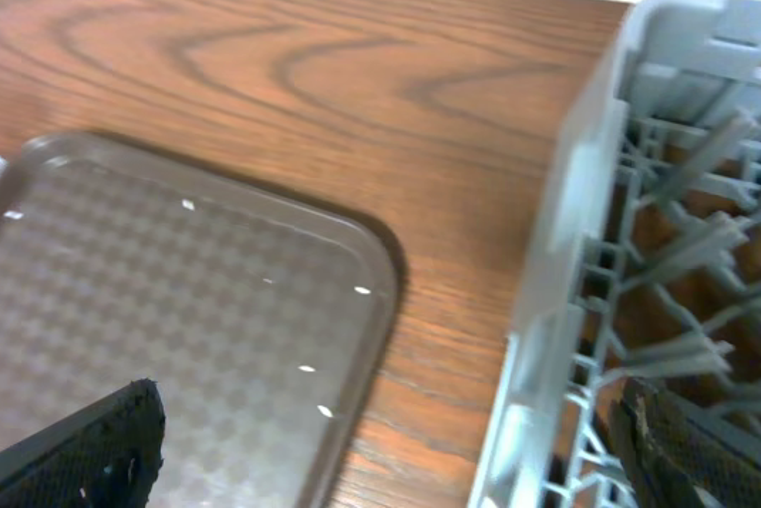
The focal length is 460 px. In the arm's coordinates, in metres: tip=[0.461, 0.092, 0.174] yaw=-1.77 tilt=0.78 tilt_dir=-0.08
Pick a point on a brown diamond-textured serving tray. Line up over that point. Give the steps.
Brown diamond-textured serving tray: at (137, 271)
Where the gripper would land: (418, 417)
Gap right in the picture ~ -0.184 m
Gap up in the picture ~ 0.089 m
Picture right, in the arm's axes = (cos(yaw), sin(yaw)) = (cos(-1.77), sin(-1.77)) = (-0.198, -0.980)
Picture up, in the arm's axes = (-sin(yaw), cos(yaw)) = (0.980, -0.198)
Move = gap right * picture right + gap up * picture up = -0.184 * (-0.198, -0.980) + 0.089 * (0.980, -0.198) = (0.124, 0.163) m
Goal = tip + move = (0.461, 0.092) + (0.124, 0.163) = (0.585, 0.255) m
Distance to move = sqrt(0.124**2 + 0.163**2) = 0.205 m
Already lined up (within 0.02 m)? 0.205 >= 0.02, so no
